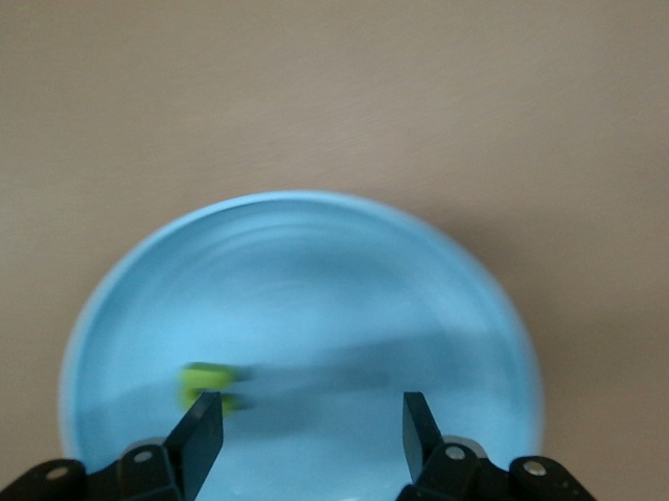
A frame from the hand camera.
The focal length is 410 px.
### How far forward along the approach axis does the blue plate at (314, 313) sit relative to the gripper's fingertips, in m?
Approximately 0.020 m

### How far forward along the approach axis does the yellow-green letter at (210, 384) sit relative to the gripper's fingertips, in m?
Approximately 0.018 m

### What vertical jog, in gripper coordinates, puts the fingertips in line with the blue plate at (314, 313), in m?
Up: 0.035 m

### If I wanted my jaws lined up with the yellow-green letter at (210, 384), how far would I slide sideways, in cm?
Left: 4.7 cm

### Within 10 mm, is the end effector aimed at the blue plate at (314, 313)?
No

